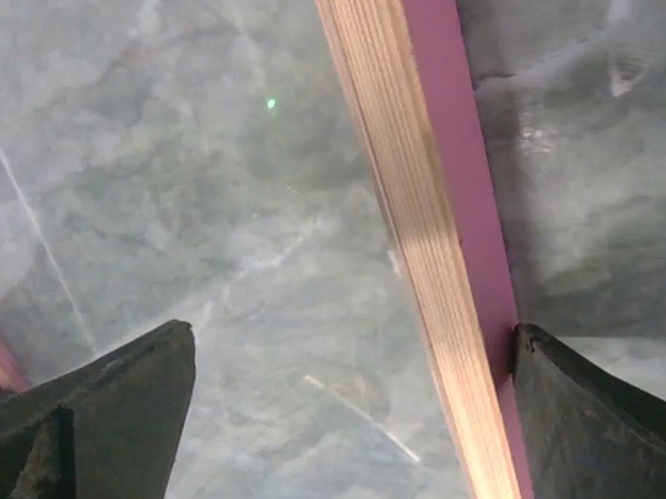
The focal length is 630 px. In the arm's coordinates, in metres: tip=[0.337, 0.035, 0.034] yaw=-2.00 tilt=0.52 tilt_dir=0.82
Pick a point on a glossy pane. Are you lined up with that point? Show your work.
Glossy pane: at (65, 77)
Where the gripper would land: (394, 276)
Gap right in the picture ≈ -0.105 m
Gap up in the picture ≈ 0.034 m
Picture right, in the arm's axes = (cos(yaw), sin(yaw)) = (cos(-2.00), sin(-2.00)) = (-0.416, -0.909)
Picture up, in the arm's axes = (-sin(yaw), cos(yaw)) = (0.909, -0.416)
Move = gap right × picture right + gap up × picture up = -0.105 × (-0.416, -0.909) + 0.034 × (0.909, -0.416) = (0.075, 0.081) m
New position = tip + move = (0.337, 0.035) + (0.075, 0.081) = (0.412, 0.116) m
Distance to move = √(0.075² + 0.081²) = 0.110 m
Lined up (within 0.02 m)? 0.110 ≥ 0.02, so no
